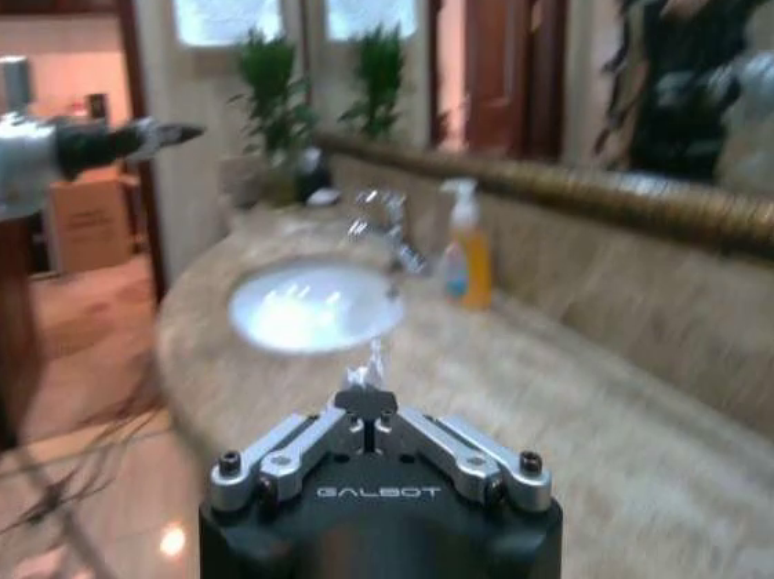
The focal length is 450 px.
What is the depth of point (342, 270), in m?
1.025
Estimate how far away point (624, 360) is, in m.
0.562
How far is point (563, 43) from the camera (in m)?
2.265
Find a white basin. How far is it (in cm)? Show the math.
Location: (316, 303)
Edges: (229, 308), (402, 308)
Span in the image = 402 - 229 = 173 px
Physical span ≈ 33.4 cm
Depth = focal length * physical span / span in the image = 450 * 33.4 / 173 = 86.9 cm
